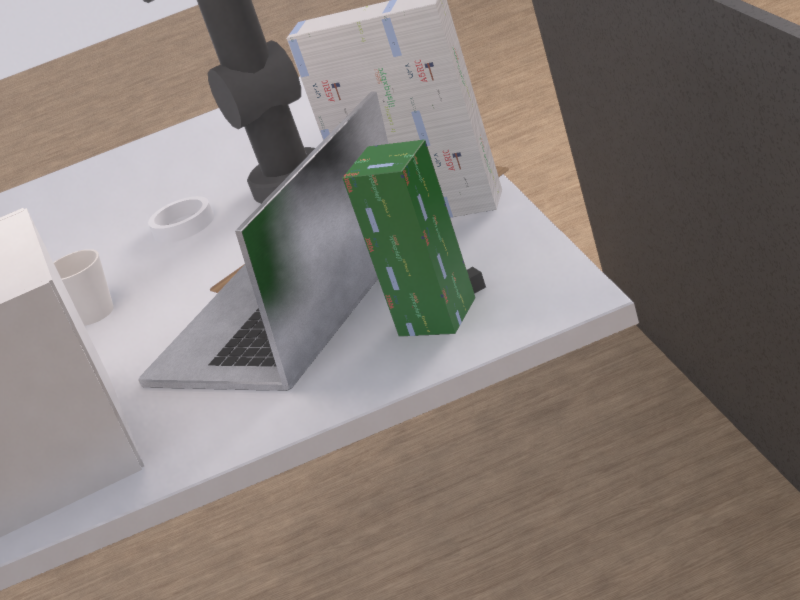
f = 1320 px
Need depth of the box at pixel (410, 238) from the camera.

1.42 m.

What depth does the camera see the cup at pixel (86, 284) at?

1.74 m.

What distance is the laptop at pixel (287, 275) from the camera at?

1.45 m.

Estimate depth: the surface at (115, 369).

1.64 m.

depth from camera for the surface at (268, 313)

1.42 m.

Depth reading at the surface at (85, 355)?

1.35 m.

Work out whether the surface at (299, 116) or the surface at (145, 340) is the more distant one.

The surface at (299, 116).

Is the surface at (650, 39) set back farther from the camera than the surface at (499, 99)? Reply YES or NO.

NO.

